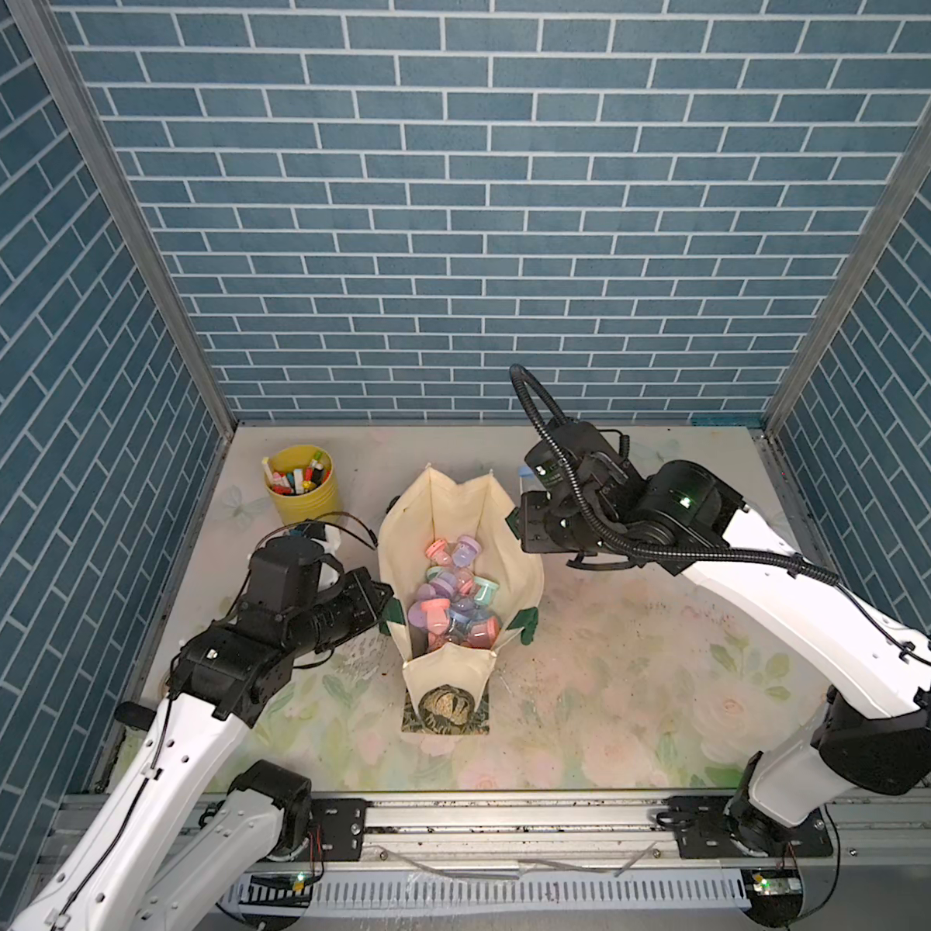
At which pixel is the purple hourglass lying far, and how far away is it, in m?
(463, 548), 0.952 m
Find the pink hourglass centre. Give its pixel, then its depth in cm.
(436, 548), 97.2 cm
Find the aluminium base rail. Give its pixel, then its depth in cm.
(394, 864), 73.5 cm
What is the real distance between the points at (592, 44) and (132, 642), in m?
1.118
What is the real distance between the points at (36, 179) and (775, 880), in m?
1.329
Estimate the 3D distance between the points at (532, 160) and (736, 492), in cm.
63.4
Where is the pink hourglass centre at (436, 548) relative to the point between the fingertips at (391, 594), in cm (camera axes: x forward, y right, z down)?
23.0, 4.1, -2.9
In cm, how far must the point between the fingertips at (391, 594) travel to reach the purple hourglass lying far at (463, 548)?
23.0
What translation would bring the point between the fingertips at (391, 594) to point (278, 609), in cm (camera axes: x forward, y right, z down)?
-20.8, -7.4, -3.0
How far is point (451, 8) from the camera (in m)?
0.715
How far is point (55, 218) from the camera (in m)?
0.763
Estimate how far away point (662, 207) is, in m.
0.916
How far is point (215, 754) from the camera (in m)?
0.469
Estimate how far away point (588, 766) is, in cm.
80.9
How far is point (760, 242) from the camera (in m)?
0.960
